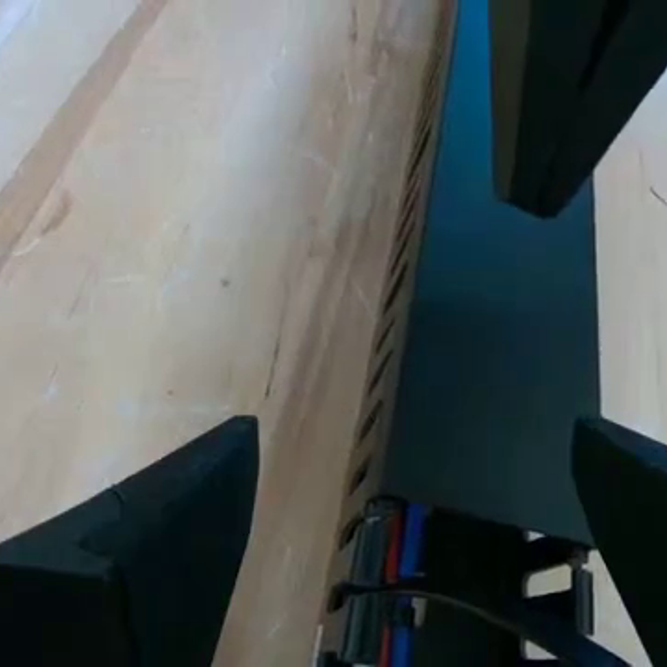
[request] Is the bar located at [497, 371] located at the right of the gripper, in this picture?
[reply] Yes
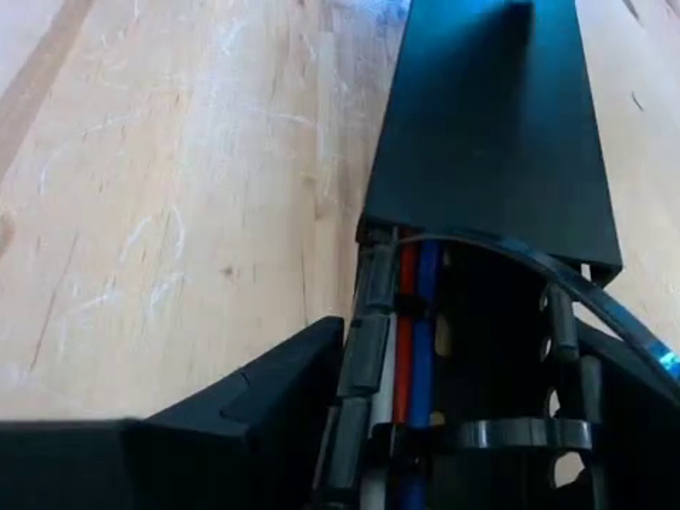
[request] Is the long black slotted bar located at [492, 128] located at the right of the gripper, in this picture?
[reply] Yes
